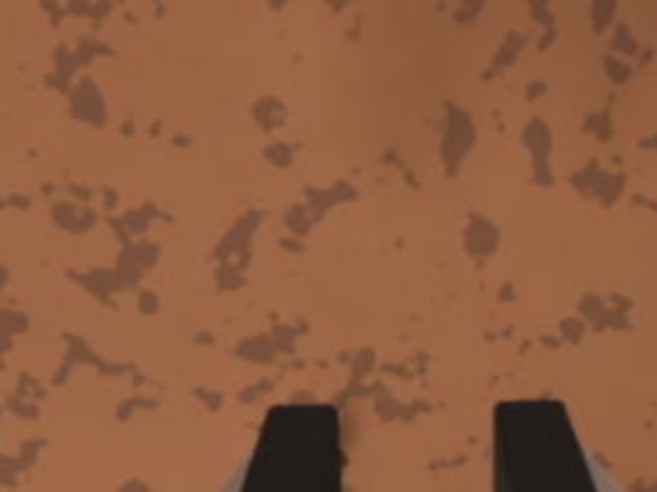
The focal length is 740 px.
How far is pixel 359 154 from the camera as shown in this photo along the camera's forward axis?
108 millimetres

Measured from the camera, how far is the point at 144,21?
10.4cm

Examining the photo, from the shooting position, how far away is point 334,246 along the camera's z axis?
11.2 centimetres

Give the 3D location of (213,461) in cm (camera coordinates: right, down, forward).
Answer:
(-1.8, 3.4, 12.5)

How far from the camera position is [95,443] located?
0.12m

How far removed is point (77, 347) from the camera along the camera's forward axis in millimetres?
120

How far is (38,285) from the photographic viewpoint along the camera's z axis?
0.12 metres

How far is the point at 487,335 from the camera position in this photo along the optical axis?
0.12 m

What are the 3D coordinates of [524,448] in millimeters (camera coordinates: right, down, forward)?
(21, 21, 78)

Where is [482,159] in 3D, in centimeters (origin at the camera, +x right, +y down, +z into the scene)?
(2.3, -1.3, 10.6)

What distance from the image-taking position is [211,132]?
0.356ft

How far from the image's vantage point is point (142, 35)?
105 mm
